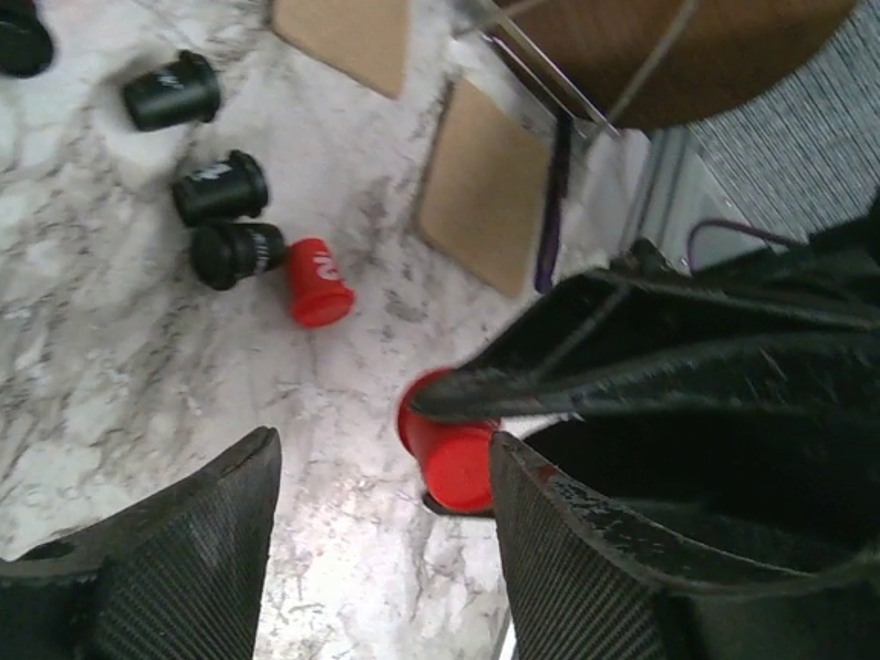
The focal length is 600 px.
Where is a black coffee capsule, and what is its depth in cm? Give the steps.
Pixel: (178, 92)
Endpoints: (133, 123), (215, 74)
Size in the image = √((215 - 133)² + (123 - 74)²) = 96 px
Physical size ≈ 4.8 cm
Depth = focal length × physical size / size in the image = 600 × 4.8 / 96 = 30.0 cm
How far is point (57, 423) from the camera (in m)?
0.26
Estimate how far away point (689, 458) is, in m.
0.19
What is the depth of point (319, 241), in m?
0.33
